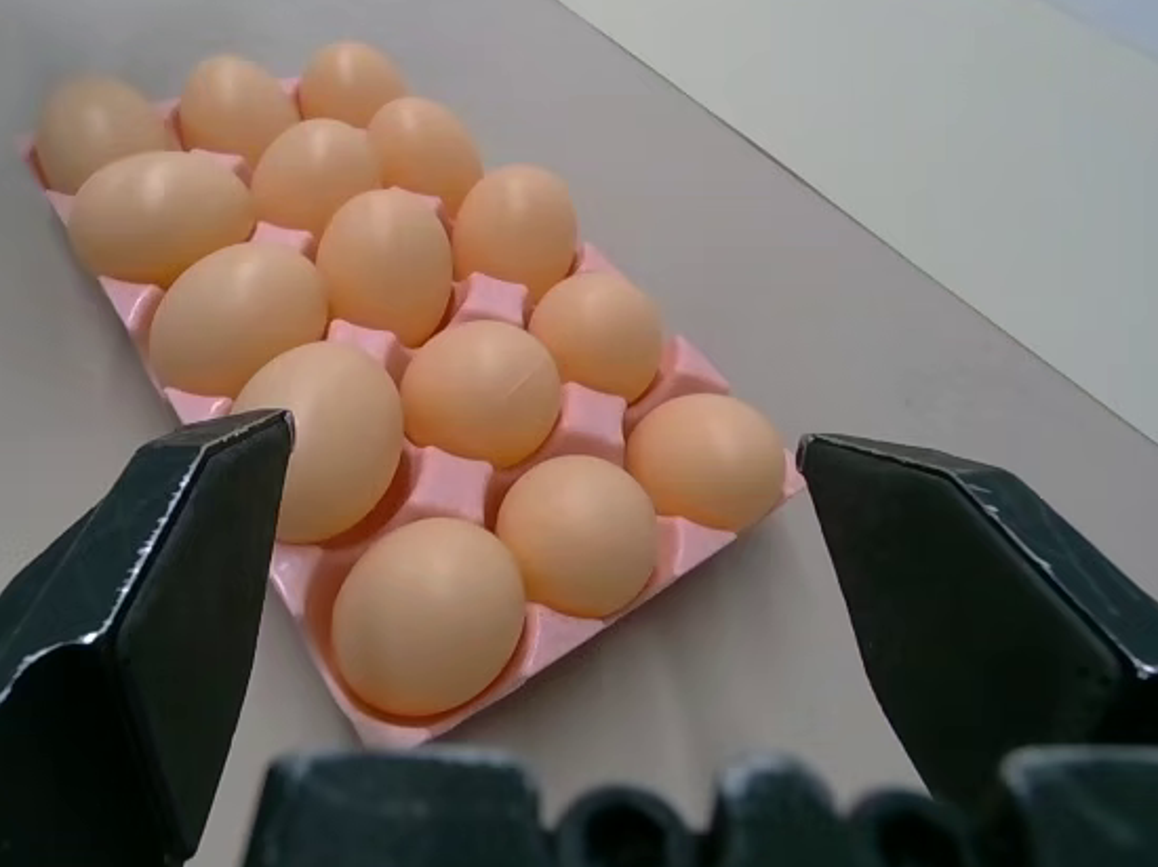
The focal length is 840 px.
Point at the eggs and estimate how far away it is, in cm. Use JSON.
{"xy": [386, 261], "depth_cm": 23.3}
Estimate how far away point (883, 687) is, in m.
0.084
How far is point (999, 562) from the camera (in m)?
0.067
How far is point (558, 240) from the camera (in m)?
0.264
